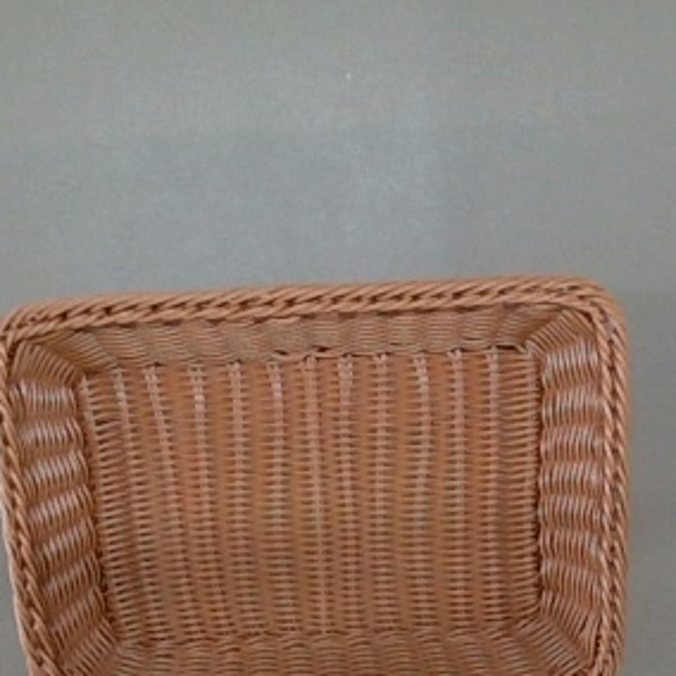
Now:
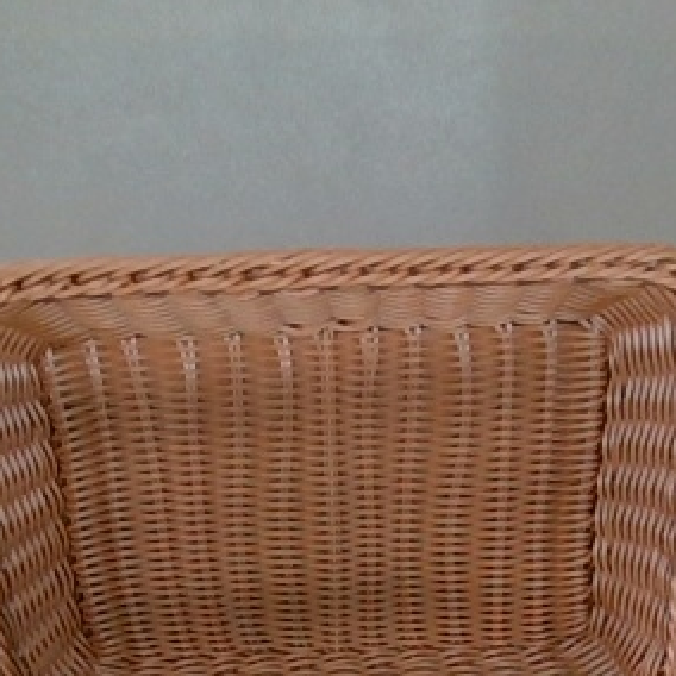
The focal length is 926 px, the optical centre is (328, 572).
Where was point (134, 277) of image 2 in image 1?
[154, 308]
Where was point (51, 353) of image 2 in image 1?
[85, 379]
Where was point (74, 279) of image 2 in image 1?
[107, 311]
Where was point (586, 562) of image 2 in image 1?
[534, 550]
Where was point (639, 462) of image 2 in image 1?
[569, 460]
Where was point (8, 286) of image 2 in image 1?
[55, 317]
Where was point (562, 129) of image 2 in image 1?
[493, 196]
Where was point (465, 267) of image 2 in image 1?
[415, 296]
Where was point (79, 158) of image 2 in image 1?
[111, 225]
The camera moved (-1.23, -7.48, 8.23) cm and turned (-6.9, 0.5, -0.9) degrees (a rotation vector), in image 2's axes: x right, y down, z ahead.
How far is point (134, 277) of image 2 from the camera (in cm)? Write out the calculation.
Same point in image 1: (154, 308)
Lens distortion: small
Without the rotation = (154, 308) rotated by (6.9, -0.5, 0.9) degrees = (143, 179)
Shift in y = 179 - 277 = -98 px
Pixels from centre = 179 - 572 = -393 px
Depth = (focal length * move down - pixels from centre * move ahead) / shift = (926 * (-7.48) - (-393) * 8.23) / (-98) = (-6926.48 - (-3234.39)) / (-98) = -3692.09 / (-98) = 37.7 cm
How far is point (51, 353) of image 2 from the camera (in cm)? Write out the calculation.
Same point in image 1: (85, 379)
Lens distortion: small
Without the rotation = (85, 379) rotated by (6.9, -0.5, 0.9) degrees = (72, 254)
Shift in y = 254 - 353 = -99 px
Pixels from centre = 254 - 572 = -318 px
Depth = (focal length * move down - pixels from centre * move ahead) / shift = (926 * (-7.48) - (-318) * 8.23) / (-99) = (-6926.48 - (-2617.14)) / (-99) = -4309.34 / (-99) = 43.5 cm
